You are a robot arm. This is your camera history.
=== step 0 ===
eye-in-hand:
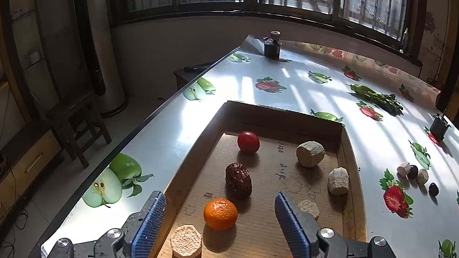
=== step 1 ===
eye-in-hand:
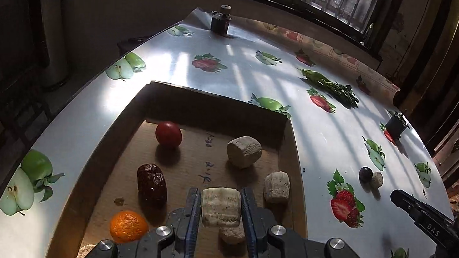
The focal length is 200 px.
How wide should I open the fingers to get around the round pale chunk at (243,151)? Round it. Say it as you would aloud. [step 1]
Four centimetres.
